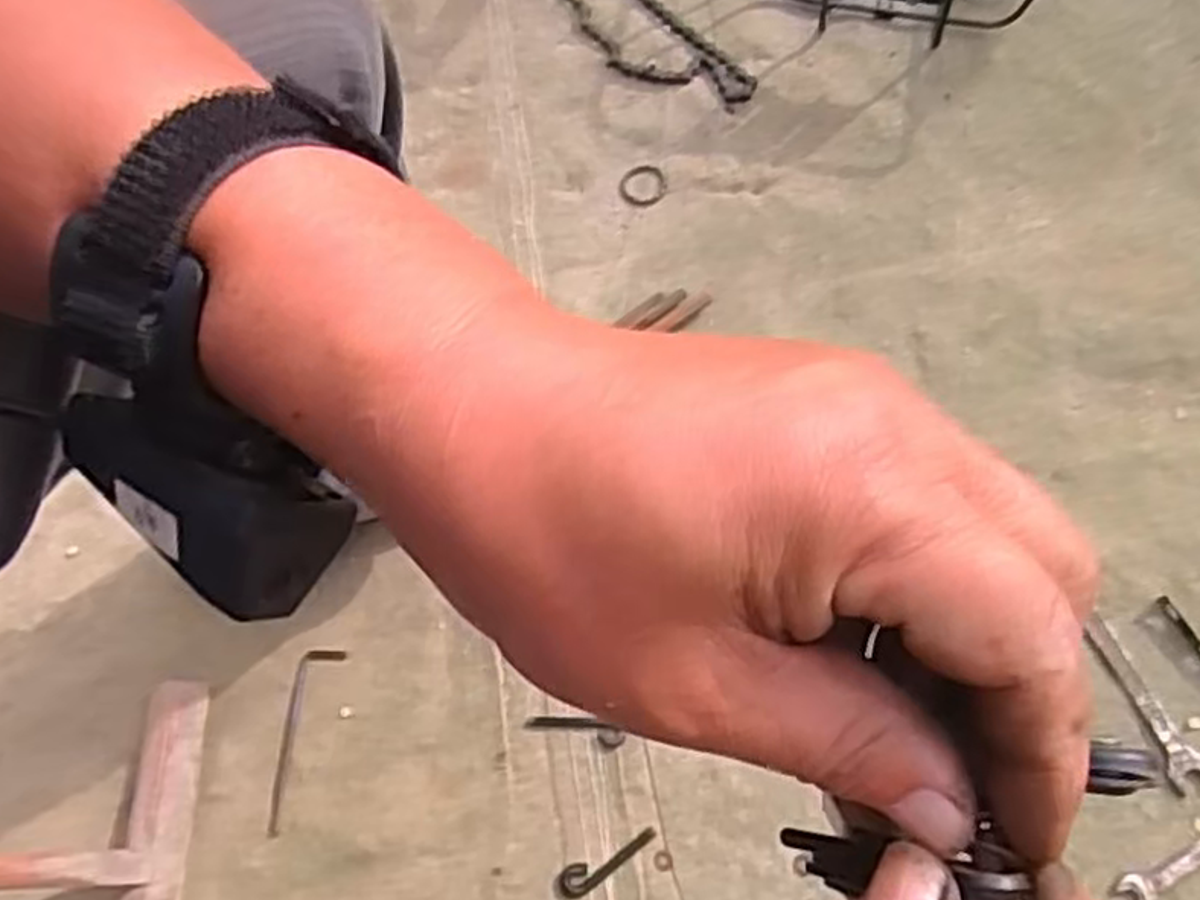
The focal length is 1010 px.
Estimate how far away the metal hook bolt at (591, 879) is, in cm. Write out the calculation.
Edges: (554, 891), (655, 838)
Actual size ≈ 7.0 cm
Size in the image = √((655 − 554)² + (891 − 838)²) = 114 px
Depth = focal length × actual size ÷ size in the image = 1010 × 7.0 ÷ 114 = 62.0 cm
